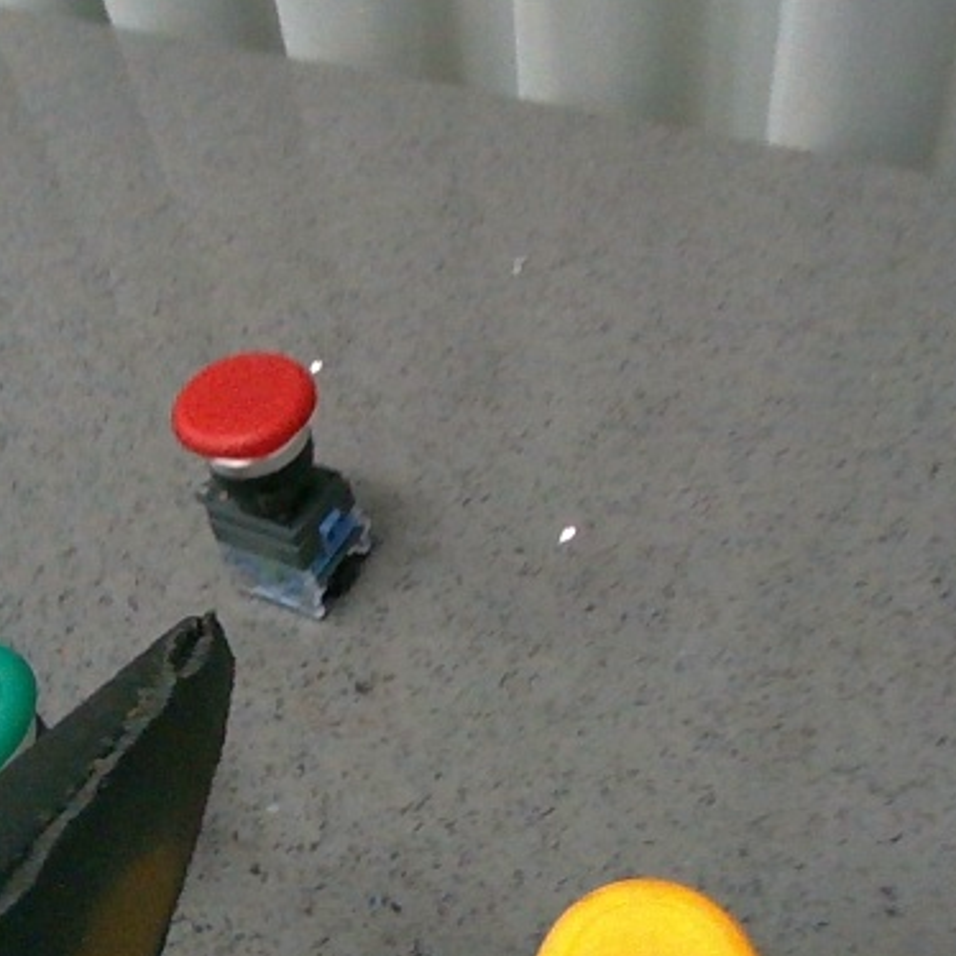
Question: Could you estimate how far the yellow button is from the fingertips of the gripper? Reply in plain English.
Answer: 89mm.

